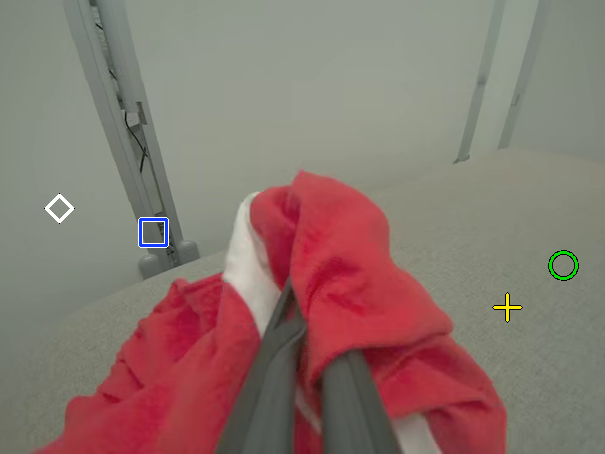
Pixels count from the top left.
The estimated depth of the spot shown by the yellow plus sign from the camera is 22.7 centimeters.
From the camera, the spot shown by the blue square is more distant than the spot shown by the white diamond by 10.7 centimeters.
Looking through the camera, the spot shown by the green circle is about 26.3 centimeters away.
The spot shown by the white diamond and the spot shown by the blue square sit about 15.0 centimeters from each other.
